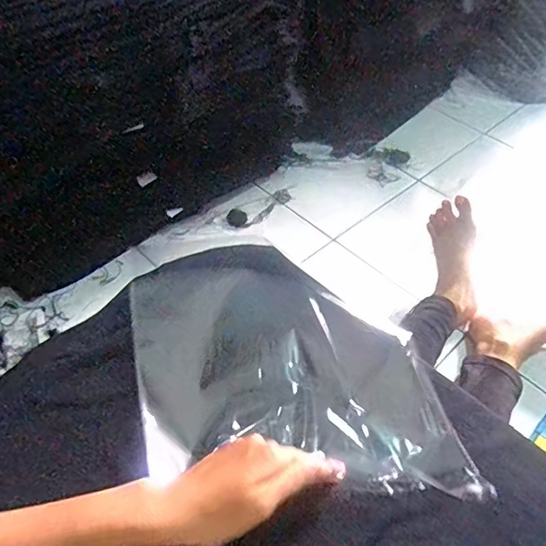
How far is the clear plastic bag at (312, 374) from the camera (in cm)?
48.0
